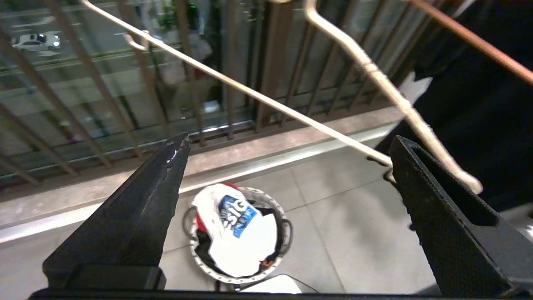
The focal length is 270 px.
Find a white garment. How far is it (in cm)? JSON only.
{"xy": [241, 230], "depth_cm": 100.5}
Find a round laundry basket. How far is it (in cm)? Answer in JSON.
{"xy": [256, 196], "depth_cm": 118.8}
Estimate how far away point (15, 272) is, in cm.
120.5
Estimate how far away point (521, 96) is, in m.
0.561
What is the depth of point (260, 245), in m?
0.989
